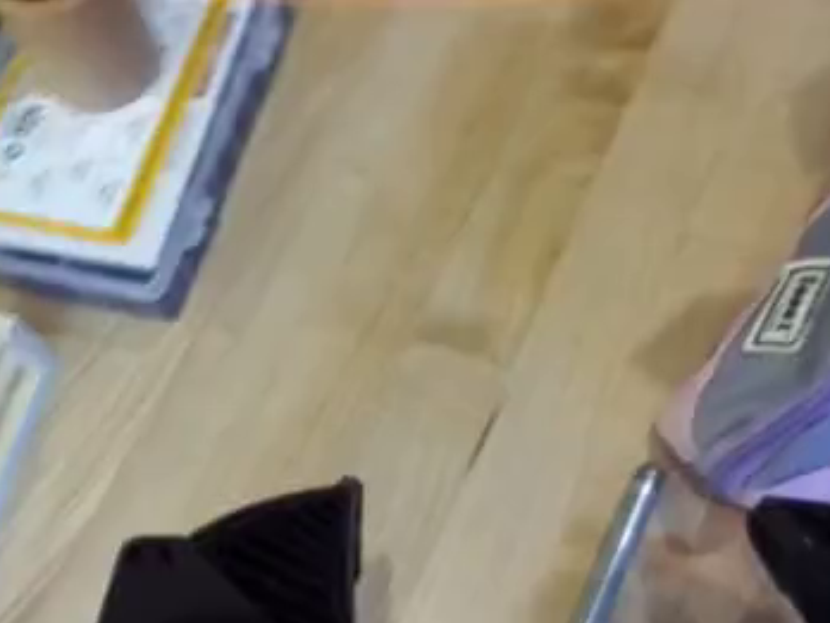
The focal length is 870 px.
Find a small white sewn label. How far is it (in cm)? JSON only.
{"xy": [785, 316], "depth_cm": 30.1}
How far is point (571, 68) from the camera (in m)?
0.414
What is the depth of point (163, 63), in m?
0.400
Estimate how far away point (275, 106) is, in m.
0.429
